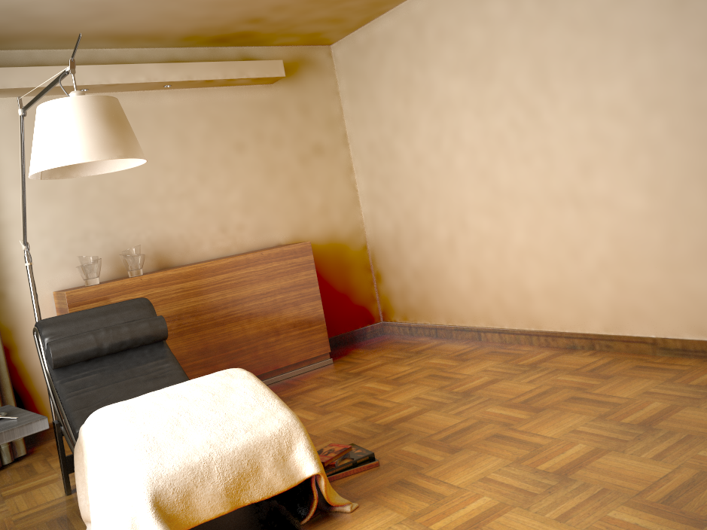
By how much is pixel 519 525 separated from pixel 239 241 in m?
3.31

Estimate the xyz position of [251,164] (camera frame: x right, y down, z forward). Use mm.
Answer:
(-787, -772, 5065)

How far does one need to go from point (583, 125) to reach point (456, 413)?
1723 millimetres

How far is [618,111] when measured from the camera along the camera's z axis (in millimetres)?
3458

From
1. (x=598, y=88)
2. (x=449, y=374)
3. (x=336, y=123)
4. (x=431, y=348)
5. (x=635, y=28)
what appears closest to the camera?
(x=635, y=28)

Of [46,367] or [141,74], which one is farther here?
[141,74]

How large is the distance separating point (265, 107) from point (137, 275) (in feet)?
5.58

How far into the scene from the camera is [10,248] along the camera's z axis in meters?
4.16

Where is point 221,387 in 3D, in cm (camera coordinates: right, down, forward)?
(-50, 46, 257)

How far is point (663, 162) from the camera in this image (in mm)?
3321

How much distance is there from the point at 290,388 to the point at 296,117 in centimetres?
217

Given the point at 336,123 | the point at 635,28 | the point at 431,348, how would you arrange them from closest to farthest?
the point at 635,28 → the point at 431,348 → the point at 336,123

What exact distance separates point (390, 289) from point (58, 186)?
2616 mm

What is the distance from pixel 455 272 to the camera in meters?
4.80

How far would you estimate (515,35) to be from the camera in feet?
12.8

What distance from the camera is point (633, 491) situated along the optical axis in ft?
7.26

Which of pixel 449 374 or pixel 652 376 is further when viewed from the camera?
pixel 449 374

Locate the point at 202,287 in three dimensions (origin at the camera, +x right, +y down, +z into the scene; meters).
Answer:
(-0.99, 0.14, 4.37)

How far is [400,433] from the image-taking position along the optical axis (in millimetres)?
3173

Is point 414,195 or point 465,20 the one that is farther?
point 414,195

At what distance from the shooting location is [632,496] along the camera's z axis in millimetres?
2184

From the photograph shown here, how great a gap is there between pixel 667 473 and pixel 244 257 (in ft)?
9.72

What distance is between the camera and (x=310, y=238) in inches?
210
